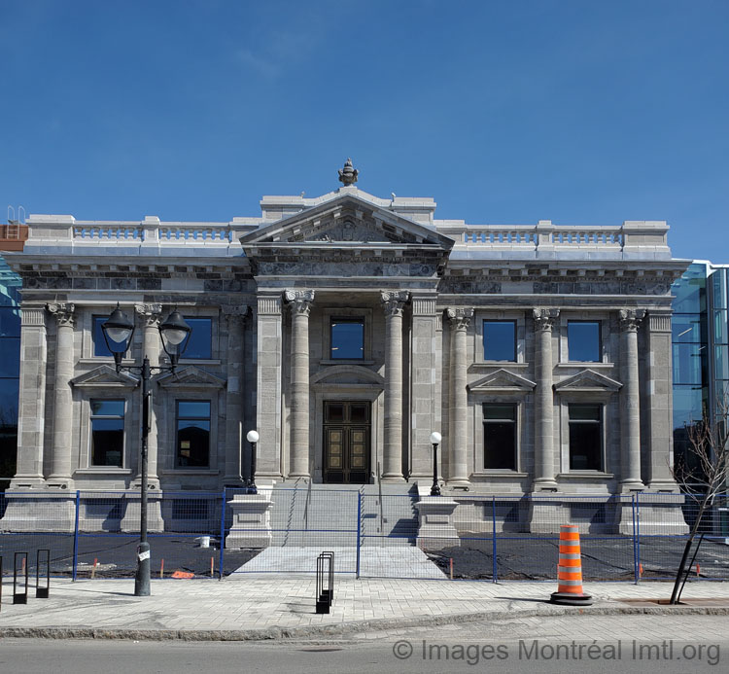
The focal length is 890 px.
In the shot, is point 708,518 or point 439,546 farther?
point 708,518

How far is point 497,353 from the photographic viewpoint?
3553 cm

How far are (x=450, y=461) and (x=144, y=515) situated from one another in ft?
61.1

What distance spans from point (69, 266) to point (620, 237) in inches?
859

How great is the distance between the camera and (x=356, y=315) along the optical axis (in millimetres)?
35031

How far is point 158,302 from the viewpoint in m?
34.9

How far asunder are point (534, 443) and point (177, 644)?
23820mm

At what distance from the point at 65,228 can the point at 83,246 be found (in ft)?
3.69

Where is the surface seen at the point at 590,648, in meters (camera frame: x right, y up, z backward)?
(3.11, -4.28, -12.29)

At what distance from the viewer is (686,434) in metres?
44.0

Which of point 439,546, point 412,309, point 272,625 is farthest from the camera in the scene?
point 412,309

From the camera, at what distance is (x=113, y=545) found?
27781 mm

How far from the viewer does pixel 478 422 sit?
115 ft

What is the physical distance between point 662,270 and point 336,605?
926 inches

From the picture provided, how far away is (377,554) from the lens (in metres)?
24.6

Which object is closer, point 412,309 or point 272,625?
point 272,625

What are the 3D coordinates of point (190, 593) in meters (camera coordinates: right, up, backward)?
(-3.40, -5.04, -17.52)

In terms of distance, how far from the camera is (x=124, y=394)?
34.8m

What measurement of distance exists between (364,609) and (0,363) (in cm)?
3223

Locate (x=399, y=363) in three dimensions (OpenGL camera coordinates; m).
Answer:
(1.28, -0.95, -32.28)

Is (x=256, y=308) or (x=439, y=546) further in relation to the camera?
(x=256, y=308)

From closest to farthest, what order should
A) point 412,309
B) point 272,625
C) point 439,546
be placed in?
point 272,625, point 439,546, point 412,309

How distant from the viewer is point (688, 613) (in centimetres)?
1591
